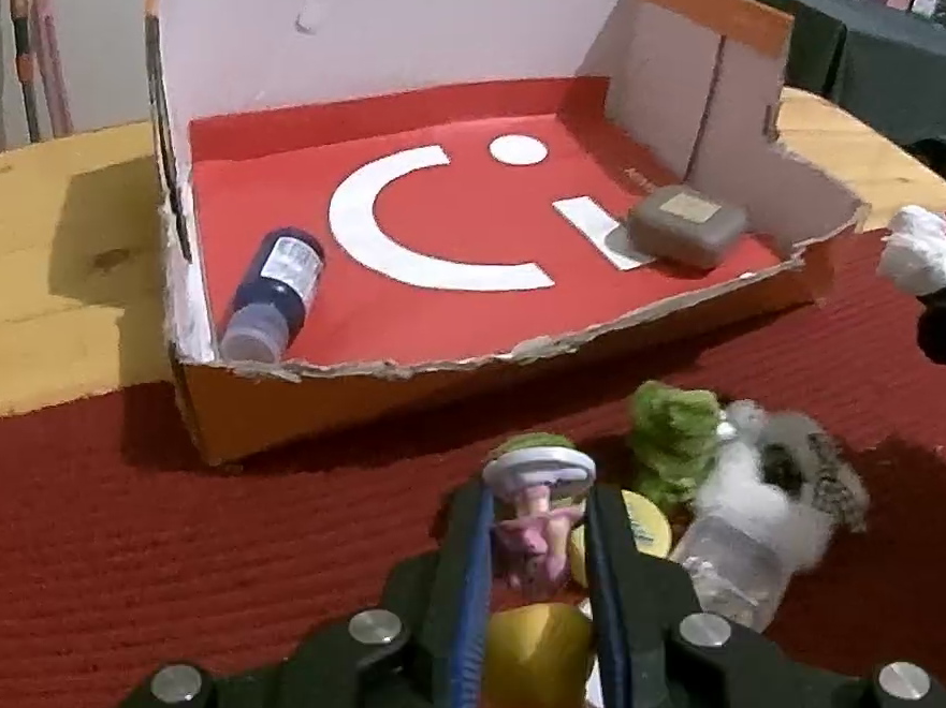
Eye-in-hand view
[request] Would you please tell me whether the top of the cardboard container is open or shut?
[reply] The top of the cardboard container is open.
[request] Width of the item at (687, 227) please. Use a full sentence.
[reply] The real width of the item at (687, 227) is roughly 5.0 centimeters.
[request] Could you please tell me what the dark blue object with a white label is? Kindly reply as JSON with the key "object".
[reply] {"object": "bottle"}
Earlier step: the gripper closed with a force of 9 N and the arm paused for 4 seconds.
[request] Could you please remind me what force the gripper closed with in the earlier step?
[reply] 9 N
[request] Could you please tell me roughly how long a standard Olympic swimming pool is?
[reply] A standard Olympic swimming pool is 50 metres long.
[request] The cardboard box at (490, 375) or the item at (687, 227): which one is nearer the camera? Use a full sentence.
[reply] In the depth comparison of the cardboard box at (490, 375) and the item at (687, 227), the closer one is the cardboard box.
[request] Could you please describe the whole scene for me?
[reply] A robot gripper is at the bottom of the view, near a small pink figure and a cluster of assorted small items on a dark red ribbed cloth. Behind them, a cardboard box with a red and white interior sits on a wooden table and holds a couple of objects.
